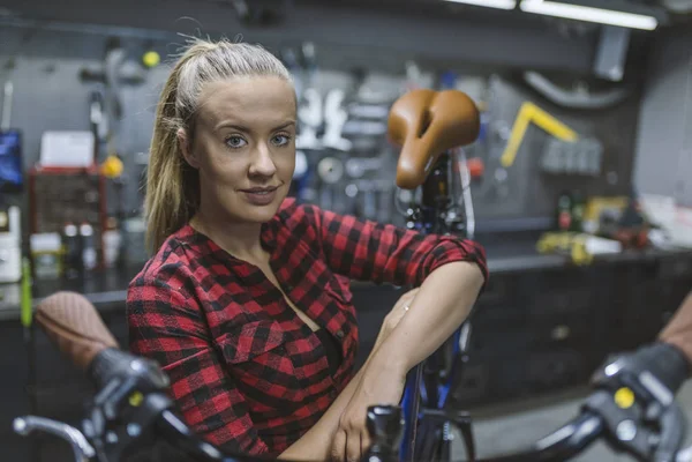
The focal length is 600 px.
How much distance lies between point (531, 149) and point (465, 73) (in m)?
0.66

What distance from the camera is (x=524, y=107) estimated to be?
11.8 ft

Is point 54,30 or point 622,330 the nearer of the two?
point 54,30

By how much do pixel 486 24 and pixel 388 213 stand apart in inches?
49.1

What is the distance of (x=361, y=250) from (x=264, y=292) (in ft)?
0.82

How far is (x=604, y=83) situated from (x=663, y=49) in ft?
1.32

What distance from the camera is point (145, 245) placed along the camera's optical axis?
104 cm

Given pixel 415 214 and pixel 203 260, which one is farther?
pixel 415 214

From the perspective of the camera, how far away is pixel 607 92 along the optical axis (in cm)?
391

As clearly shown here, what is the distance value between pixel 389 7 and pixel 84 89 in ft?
5.09

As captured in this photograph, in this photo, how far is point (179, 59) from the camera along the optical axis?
94 centimetres

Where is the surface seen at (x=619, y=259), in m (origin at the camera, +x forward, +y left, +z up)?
(3.10, -1.43, -0.15)

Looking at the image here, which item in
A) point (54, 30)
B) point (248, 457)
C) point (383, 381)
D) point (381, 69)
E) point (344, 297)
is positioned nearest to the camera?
point (248, 457)

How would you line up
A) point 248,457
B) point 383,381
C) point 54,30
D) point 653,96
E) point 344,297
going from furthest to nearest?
point 653,96 > point 54,30 > point 344,297 > point 383,381 > point 248,457

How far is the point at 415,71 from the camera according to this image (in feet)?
10.7

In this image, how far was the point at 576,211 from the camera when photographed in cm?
375

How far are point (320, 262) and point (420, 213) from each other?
0.24 meters

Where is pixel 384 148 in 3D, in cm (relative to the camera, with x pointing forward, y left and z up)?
(319, -21, 44)

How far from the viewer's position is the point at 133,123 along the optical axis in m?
2.65

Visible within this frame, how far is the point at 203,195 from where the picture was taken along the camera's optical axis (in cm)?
94

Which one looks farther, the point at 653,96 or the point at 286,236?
the point at 653,96

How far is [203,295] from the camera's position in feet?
2.86

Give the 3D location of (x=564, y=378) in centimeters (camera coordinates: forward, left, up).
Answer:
(320, -117, -79)
